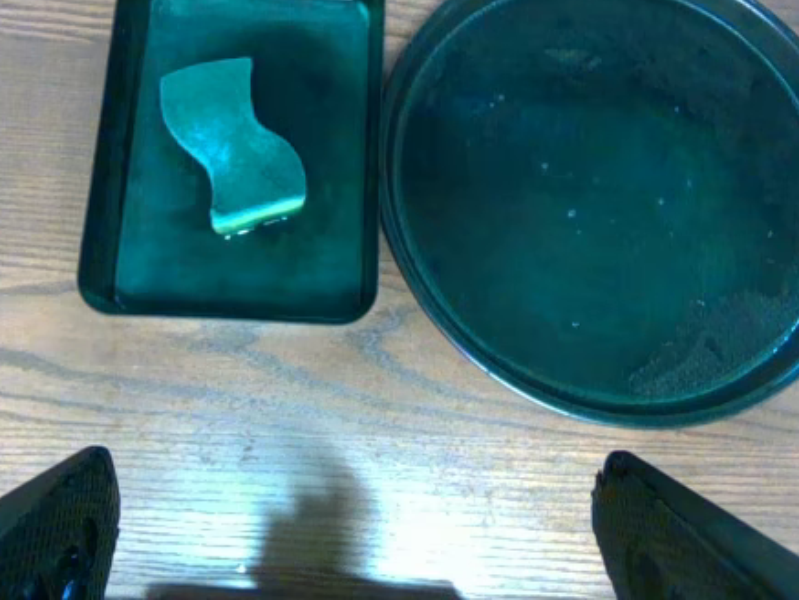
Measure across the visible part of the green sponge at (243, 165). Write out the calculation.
True size: about 11.8 cm
Edges: (199, 65), (268, 220)
Apparent size = sqrt((268 - 199)^2 + (220 - 65)^2) = 170 px
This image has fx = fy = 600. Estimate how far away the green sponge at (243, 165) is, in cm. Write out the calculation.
Depth = focal length * true size / apparent size = 600 * 11.8 / 170 = 41.6 cm
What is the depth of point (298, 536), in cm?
37.8
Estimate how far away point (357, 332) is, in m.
0.407
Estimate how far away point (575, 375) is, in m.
0.404
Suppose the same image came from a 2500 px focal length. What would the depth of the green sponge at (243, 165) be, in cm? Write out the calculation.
Depth = focal length * true size / apparent size = 2500 * 11.8 / 170 = 173.5 cm
